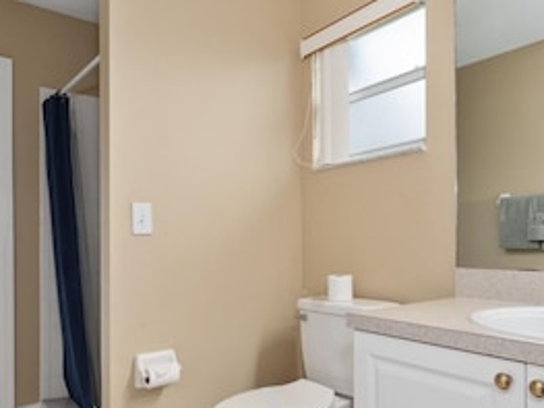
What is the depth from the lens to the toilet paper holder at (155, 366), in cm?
182.3
